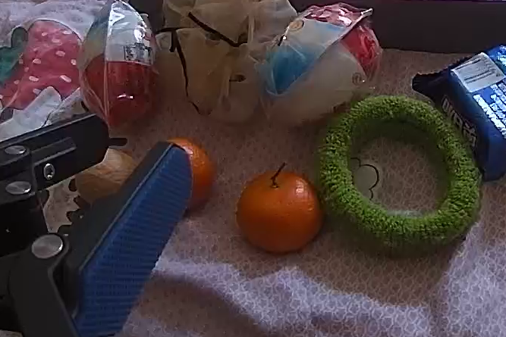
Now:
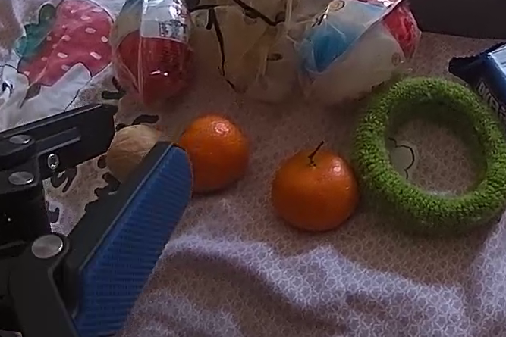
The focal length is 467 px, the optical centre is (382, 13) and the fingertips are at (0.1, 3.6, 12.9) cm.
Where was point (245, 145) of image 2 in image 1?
[210, 167]
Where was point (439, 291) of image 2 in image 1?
[405, 310]
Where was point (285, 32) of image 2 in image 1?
[248, 53]
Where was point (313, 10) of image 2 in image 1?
[275, 30]
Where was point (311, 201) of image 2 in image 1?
[275, 222]
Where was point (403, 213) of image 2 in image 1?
[366, 233]
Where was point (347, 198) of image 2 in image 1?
[310, 219]
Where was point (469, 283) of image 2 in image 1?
[435, 302]
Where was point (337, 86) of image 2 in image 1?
[297, 107]
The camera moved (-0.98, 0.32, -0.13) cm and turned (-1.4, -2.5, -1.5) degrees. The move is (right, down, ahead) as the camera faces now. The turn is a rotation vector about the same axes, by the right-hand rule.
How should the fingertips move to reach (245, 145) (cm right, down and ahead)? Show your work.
Same point in image 1: (210, 167)
Lens distortion: too large to triangulate
Depth by eye ≈ 20.8 cm
Right of the camera ≈ -6.5 cm
Down from the camera ≈ 6.3 cm
Offset = (right, down, depth) − fingertips = (-6.5, 6.3, 20.8) − (0.1, 3.6, 12.9) = (-6.6, 2.7, 7.9) cm
Between the fingers? no
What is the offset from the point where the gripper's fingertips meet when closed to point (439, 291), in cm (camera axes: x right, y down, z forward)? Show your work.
Same point in image 1: (405, 310)
Lens distortion: too large to triangulate
Depth by eye ≈ 15.8 cm
Right of the camera ≈ 2.2 cm
Down from the camera ≈ 10.9 cm
Offset = (right, down, depth) − fingertips = (2.2, 10.9, 15.8) − (0.1, 3.6, 12.9) = (2.1, 7.3, 2.9) cm
Between the fingers? no
